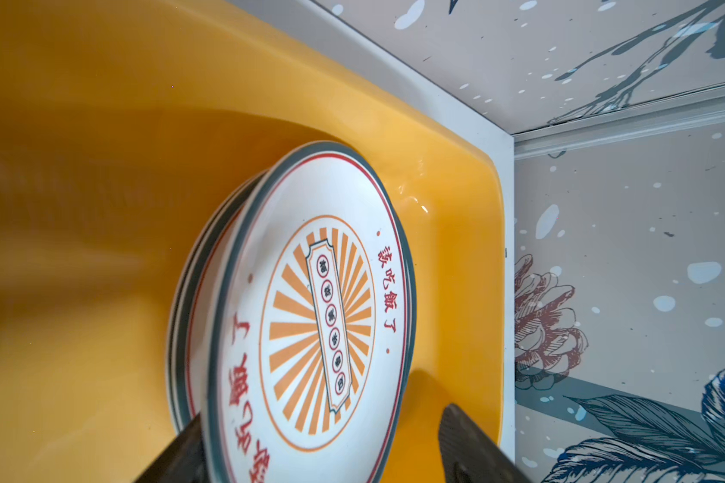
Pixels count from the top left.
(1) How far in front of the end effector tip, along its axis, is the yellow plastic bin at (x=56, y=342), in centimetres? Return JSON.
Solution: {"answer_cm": 1.9}
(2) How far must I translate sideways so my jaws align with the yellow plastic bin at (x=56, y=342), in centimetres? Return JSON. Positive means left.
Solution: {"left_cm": 9.7}
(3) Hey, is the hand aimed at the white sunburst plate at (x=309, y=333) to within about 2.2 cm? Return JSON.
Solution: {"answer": true}
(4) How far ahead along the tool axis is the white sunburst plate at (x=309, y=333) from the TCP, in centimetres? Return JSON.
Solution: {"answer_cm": 4.6}
